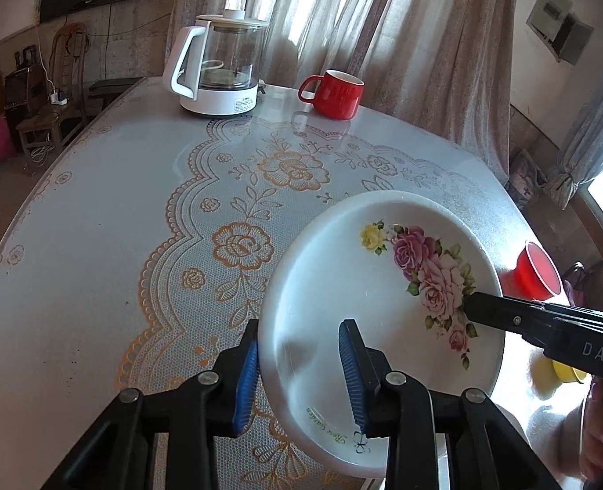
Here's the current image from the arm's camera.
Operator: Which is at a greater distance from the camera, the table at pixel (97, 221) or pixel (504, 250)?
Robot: Pixel (504, 250).
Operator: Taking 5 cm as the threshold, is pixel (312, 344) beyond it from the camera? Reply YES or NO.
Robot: YES.
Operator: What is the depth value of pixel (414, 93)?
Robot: 136.7 cm.
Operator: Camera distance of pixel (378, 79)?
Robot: 140.6 cm.
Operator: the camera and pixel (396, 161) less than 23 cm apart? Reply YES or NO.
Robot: NO.
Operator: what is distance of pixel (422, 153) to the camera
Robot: 51.8 cm.
